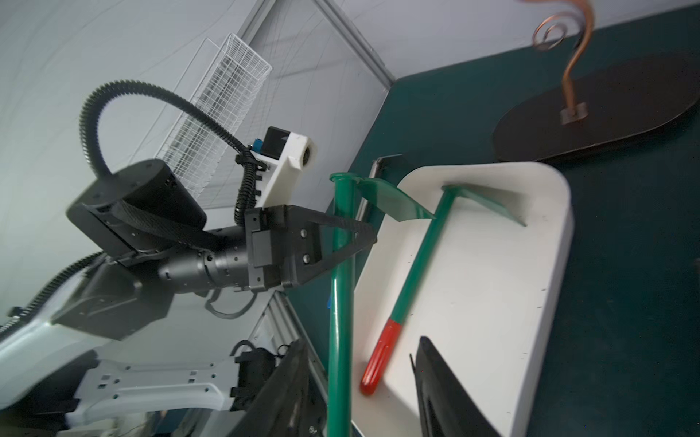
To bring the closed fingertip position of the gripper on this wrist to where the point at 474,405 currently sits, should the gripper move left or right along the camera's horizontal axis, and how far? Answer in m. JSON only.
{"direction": "right", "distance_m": 0.030}

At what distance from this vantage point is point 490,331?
1.033 feet

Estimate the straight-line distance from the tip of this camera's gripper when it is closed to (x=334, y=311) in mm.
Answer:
132

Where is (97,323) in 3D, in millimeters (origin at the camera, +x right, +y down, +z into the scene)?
(-221, 87, 209)

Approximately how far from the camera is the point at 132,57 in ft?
1.560

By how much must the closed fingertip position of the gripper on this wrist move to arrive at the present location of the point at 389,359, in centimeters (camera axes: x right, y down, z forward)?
(5.2, 16.8, 29.8)

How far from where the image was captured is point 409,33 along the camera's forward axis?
25.46 inches

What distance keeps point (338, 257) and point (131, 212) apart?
152 mm

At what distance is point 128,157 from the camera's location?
498 mm

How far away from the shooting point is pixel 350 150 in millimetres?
768

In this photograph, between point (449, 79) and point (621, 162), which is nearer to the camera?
point (621, 162)

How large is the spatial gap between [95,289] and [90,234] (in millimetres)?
46

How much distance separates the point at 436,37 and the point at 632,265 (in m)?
0.597

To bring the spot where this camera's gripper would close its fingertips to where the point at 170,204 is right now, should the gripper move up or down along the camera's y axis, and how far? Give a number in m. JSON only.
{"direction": "up", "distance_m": 0.057}

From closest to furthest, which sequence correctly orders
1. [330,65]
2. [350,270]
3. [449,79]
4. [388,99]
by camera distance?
[350,270], [449,79], [330,65], [388,99]

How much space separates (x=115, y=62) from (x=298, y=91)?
14.19 inches

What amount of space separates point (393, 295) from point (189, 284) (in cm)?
31.3

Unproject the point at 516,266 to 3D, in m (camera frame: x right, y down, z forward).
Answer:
(0.212, 0.065, 0.327)

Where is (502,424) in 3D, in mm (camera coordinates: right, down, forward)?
(161, 219, 272)

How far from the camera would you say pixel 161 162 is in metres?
0.193

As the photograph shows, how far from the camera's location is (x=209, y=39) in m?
0.530

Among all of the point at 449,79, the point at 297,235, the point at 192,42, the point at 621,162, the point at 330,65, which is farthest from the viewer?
the point at 330,65

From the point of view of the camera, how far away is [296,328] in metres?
0.604

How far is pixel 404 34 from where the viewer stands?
0.658 m

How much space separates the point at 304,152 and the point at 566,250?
0.318 metres

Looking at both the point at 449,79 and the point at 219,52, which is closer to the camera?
the point at 219,52
